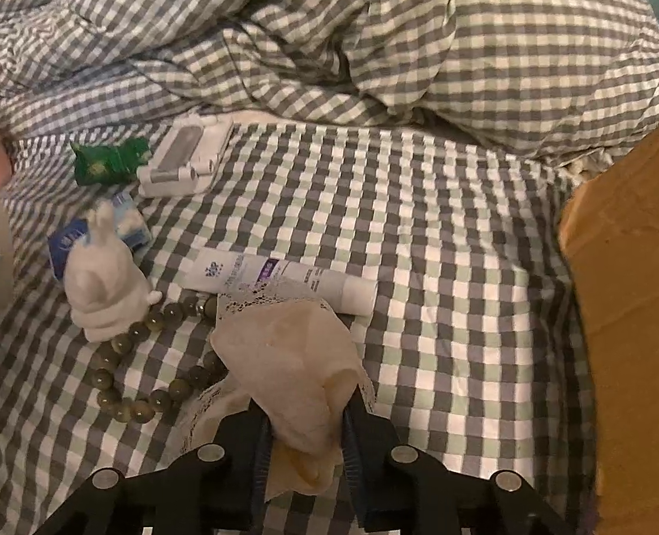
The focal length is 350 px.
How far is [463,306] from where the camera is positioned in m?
0.189

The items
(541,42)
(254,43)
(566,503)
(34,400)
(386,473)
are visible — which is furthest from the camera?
(254,43)

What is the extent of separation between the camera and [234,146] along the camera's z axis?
0.281 metres

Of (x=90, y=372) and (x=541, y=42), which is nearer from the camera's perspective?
(x=90, y=372)

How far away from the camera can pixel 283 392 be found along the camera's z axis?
0.309 feet

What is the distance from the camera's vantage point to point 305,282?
7.18 inches

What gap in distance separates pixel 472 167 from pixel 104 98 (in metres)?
0.378

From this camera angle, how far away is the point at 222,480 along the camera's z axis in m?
0.065

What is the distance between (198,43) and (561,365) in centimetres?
40.3

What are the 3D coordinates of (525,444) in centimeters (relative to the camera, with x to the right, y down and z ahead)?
(9.8, 8.4, 13.6)

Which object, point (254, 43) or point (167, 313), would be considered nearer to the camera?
point (167, 313)

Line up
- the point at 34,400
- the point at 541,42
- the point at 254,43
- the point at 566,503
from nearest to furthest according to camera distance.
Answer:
the point at 566,503 → the point at 34,400 → the point at 541,42 → the point at 254,43

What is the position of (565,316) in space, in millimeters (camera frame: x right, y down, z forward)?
(147, 27, 179)

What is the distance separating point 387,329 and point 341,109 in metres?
0.216

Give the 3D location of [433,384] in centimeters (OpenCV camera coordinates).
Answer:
(5.2, 5.7, 16.1)

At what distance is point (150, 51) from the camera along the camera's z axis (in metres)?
0.278

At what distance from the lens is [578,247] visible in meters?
0.140

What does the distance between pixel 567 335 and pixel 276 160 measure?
0.804ft

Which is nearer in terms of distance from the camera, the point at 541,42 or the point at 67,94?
the point at 541,42

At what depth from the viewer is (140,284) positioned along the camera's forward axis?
174 millimetres

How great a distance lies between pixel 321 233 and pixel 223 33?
0.777 ft

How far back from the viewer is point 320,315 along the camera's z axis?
0.110 meters

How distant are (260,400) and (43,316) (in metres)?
0.186
